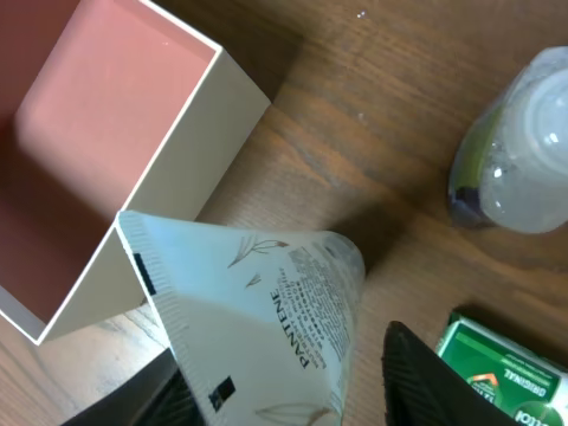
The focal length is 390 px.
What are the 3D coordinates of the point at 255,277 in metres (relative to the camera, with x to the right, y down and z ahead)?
(-0.007, 0.017, 0.101)

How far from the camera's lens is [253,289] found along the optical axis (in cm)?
9.8

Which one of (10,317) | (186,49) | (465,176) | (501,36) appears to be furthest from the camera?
(186,49)

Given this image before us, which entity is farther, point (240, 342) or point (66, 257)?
point (66, 257)

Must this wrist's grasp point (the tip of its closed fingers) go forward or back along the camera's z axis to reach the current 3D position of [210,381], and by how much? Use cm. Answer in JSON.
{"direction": "back", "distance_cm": 2.4}

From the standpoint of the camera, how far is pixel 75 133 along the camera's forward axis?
31.7cm

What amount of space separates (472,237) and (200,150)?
0.183 m

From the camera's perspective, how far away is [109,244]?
211 millimetres

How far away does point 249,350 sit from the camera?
8.3 cm

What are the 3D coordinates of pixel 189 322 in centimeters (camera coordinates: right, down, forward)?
(-1.8, 2.1, 7.3)

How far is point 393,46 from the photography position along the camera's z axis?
260 millimetres

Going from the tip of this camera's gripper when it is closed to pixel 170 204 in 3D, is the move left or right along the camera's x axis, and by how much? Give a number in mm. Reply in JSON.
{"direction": "left", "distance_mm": 74}

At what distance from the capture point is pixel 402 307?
0.257 meters

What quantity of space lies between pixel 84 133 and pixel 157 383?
0.297m

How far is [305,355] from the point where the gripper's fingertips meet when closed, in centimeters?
0.6

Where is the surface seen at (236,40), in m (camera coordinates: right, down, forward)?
(-0.036, -0.129, 0.287)

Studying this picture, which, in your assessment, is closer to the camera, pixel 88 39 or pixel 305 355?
pixel 305 355

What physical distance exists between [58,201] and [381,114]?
0.264 m

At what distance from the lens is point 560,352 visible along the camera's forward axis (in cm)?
23.4

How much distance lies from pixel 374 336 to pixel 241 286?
0.194 m

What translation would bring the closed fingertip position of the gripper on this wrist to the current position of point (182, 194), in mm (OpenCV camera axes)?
(-68, -46, 154)

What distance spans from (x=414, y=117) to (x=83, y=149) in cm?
25.8

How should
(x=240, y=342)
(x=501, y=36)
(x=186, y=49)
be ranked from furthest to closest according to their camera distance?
1. (x=186, y=49)
2. (x=501, y=36)
3. (x=240, y=342)

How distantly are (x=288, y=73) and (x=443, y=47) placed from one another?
108 millimetres

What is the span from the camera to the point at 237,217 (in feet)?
0.935

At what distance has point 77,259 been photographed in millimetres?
310

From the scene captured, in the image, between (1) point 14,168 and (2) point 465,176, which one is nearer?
(2) point 465,176
